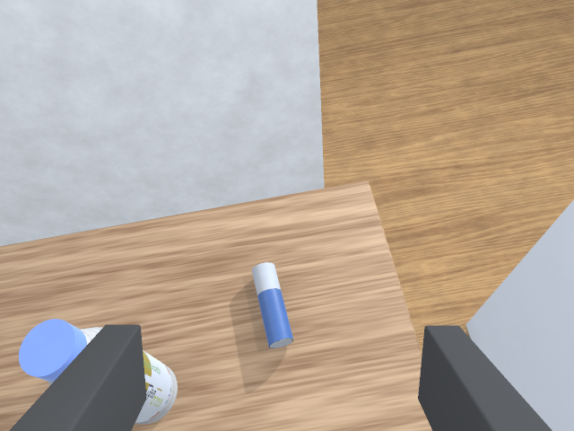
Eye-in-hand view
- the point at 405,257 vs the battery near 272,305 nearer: battery near 272,305
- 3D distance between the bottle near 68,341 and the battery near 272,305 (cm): 17
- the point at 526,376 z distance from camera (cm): 78
